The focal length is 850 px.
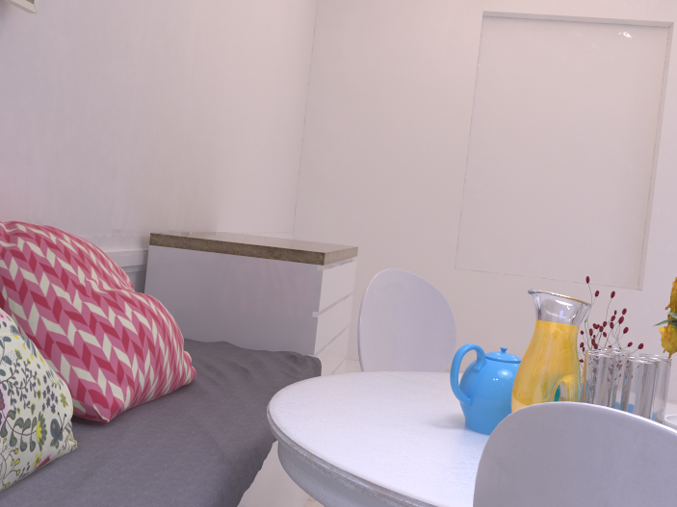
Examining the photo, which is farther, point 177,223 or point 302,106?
point 302,106

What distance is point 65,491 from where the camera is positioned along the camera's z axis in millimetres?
1374

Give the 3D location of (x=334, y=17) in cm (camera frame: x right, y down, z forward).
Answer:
(-3, -167, 600)

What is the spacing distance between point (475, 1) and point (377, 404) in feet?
15.7

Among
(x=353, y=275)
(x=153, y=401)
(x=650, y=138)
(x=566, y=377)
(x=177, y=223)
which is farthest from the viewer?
(x=650, y=138)

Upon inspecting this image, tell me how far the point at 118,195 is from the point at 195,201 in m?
0.86

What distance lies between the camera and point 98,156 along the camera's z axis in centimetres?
269

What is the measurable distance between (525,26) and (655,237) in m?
1.68

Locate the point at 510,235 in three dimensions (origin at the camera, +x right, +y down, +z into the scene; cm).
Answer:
(120, -13, 602)

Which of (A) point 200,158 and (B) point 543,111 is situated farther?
(B) point 543,111

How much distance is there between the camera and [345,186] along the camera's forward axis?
603 centimetres

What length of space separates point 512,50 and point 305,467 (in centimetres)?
514

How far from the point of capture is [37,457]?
1.40m

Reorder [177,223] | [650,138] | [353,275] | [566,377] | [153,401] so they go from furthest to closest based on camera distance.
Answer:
[650,138] > [353,275] > [177,223] > [153,401] > [566,377]

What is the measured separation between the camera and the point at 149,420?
1.87 meters

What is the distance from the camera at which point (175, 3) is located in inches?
127

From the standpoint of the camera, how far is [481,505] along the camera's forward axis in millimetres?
896

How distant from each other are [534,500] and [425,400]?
93 centimetres

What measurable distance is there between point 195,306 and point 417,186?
3131 mm

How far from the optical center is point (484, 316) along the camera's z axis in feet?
19.4

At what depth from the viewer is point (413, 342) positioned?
250 cm

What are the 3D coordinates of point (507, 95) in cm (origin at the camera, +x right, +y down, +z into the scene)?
(118, -110, 599)

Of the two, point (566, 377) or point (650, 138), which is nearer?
point (566, 377)
